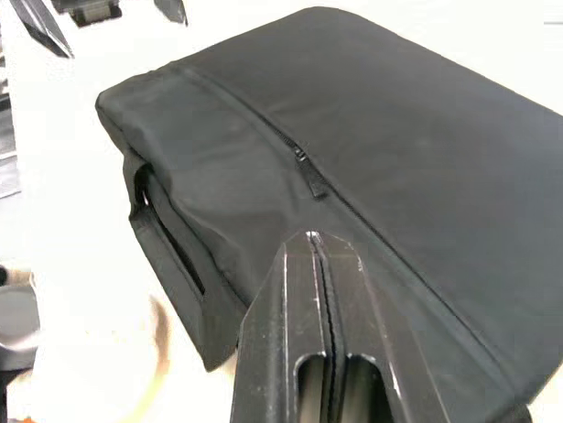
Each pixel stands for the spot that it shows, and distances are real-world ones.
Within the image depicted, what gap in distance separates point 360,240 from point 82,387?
18.1cm

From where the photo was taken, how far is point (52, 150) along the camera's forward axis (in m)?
0.33

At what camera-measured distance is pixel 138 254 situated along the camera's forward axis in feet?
0.83

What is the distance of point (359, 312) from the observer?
0.213ft

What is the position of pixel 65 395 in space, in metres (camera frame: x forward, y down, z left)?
(0.200, 0.104, 0.122)

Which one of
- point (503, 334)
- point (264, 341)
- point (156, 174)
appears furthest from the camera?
point (156, 174)

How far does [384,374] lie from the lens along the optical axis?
0.06 meters

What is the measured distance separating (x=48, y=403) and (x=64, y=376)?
0.01 metres

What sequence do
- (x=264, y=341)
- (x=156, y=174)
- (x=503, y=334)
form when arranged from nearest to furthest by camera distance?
1. (x=264, y=341)
2. (x=503, y=334)
3. (x=156, y=174)

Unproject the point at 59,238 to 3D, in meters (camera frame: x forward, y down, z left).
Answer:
(0.268, 0.020, 0.169)

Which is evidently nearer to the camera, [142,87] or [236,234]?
[236,234]

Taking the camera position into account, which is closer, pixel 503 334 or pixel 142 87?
pixel 503 334

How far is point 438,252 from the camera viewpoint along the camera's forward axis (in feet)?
0.68

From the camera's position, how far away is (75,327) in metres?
0.22

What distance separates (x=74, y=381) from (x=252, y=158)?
0.18 m

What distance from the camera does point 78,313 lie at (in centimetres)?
23.0

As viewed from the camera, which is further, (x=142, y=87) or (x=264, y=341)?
(x=142, y=87)

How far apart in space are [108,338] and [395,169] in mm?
213

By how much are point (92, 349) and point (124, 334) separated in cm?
2.0

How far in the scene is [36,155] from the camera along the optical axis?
0.33 meters

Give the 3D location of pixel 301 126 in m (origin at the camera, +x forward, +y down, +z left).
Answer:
(0.276, -0.065, -0.015)

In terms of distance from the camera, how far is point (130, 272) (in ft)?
0.80

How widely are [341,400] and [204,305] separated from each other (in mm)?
171
